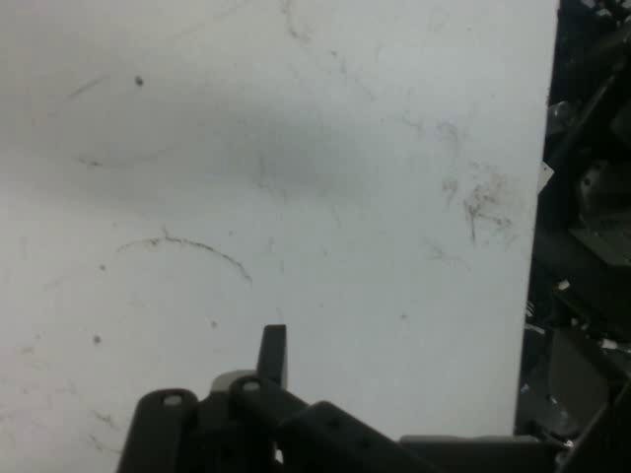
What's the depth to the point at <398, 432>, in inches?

Roughly 13.1 inches.

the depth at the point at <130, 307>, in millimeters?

It's roughly 301 millimeters from the lens.

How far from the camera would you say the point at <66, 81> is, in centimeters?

29.3 centimeters.

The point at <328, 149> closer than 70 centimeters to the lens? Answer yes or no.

Yes

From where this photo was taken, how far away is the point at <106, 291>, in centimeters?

About 29.8 centimeters from the camera.

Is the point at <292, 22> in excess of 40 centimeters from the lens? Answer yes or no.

No

